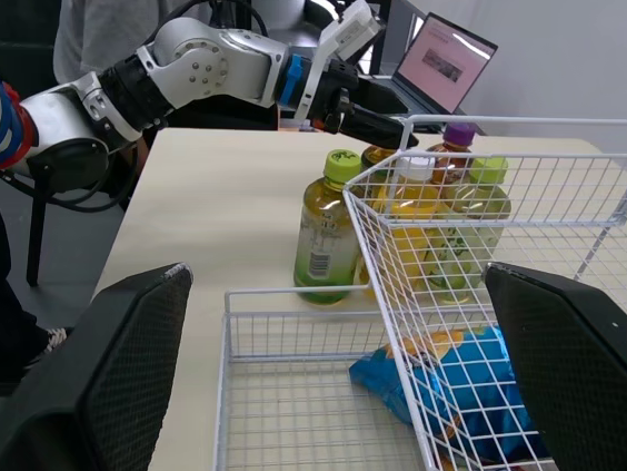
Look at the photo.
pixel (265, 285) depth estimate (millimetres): 435
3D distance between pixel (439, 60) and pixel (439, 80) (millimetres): 56
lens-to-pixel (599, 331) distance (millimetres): 67
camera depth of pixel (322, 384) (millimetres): 352
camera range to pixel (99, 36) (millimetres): 849
